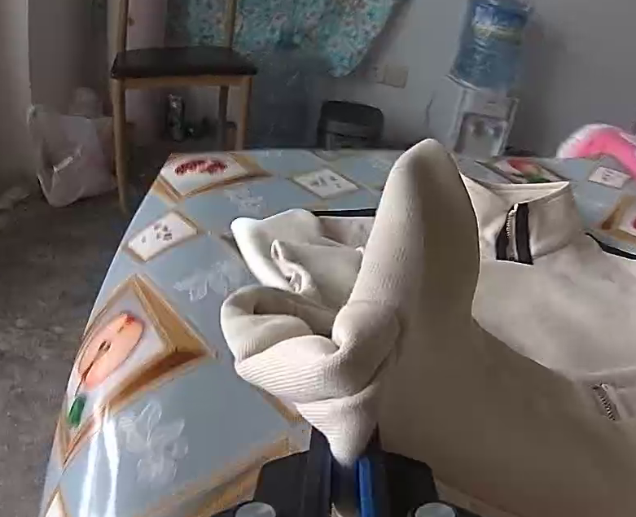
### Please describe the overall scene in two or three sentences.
The photo shows an indoor room with a table whose glossy blue covering is decorated with flowers and framed fruit images. A cream garment with dark trim and zippers lies on the table, and part of it is held up by a black gripper. Behind the table are a wooden chair with a dark seat, a floral fabric, and a water dispenser topped with a large blue bottle.

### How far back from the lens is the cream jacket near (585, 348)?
about 0.341 m

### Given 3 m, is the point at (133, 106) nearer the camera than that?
yes

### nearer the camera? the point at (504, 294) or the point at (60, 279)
the point at (504, 294)

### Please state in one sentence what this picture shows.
A gripper is holding part of a cream-coloured garment above a table with a patterned blue covering, in a room with a chair and a water dispenser in the background.

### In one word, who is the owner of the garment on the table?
Unknown

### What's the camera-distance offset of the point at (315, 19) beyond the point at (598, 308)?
about 1.438 m

